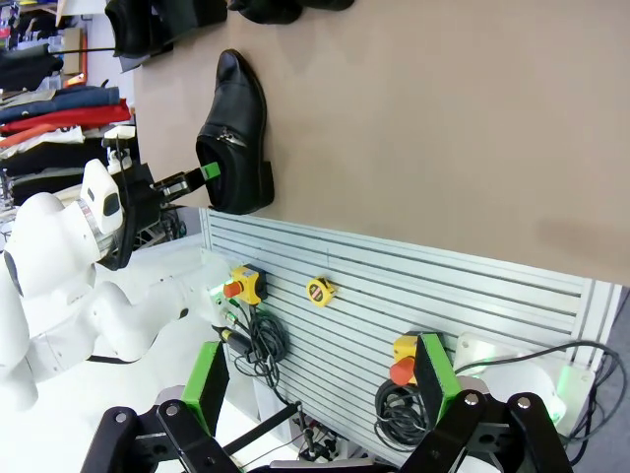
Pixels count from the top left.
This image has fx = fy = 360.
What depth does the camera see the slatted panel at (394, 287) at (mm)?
~627 millimeters
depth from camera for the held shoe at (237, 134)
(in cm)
~50.1 centimeters
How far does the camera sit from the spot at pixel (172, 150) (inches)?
~31.3 inches
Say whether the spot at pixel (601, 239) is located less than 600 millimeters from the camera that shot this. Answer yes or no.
yes
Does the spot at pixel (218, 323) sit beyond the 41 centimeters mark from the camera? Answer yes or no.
yes
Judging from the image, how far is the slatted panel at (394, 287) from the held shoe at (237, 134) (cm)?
~37.2 centimeters
